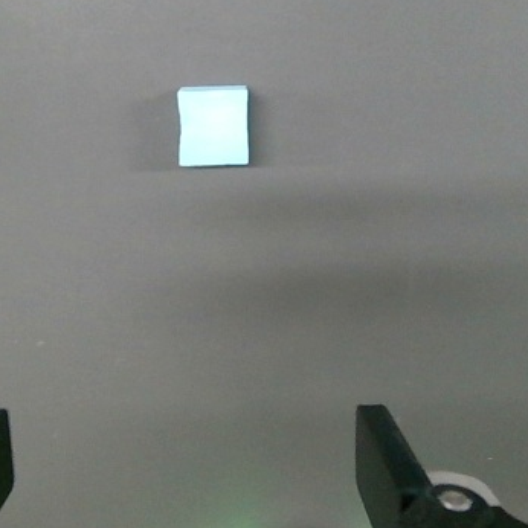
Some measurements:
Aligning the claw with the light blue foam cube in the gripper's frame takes 0.1 centimeters to the right and 12.3 centimeters up.
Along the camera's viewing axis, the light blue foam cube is 48.3 centimeters out.
